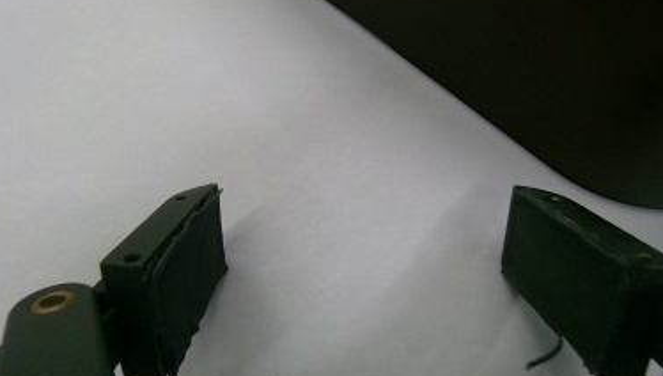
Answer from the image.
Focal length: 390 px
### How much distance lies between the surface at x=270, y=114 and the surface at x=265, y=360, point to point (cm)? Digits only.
7.9

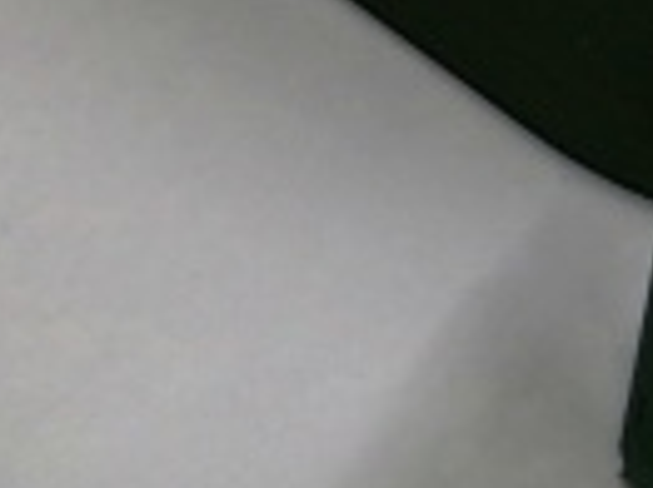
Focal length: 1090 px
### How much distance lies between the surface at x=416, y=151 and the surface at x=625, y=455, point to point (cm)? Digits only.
4.0

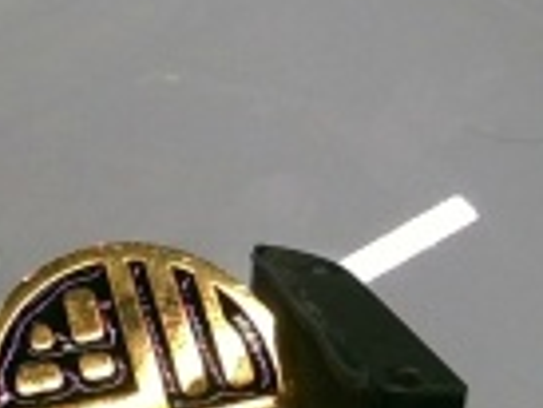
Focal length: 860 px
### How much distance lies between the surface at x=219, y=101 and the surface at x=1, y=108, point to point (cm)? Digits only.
4.0

